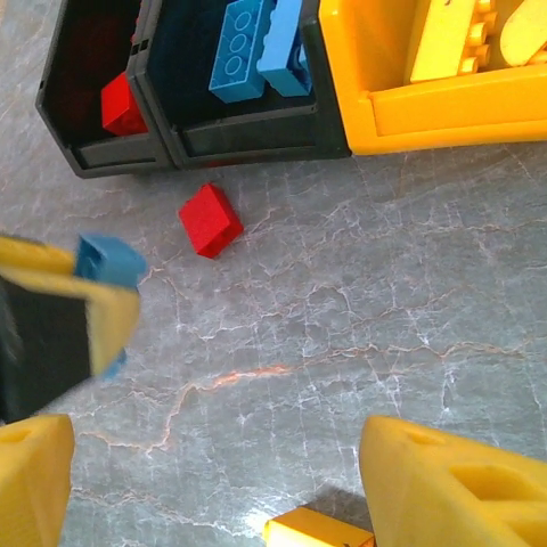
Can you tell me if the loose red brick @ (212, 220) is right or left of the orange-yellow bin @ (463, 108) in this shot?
Left.
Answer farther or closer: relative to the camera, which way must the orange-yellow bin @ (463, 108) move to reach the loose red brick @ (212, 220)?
Farther.
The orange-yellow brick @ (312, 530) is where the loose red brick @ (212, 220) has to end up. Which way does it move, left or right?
Right.
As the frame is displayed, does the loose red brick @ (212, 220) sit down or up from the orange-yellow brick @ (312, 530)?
Up.
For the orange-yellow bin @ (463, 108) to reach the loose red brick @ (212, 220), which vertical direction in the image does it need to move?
Down.
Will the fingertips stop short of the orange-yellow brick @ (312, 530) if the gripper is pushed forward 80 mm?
No.
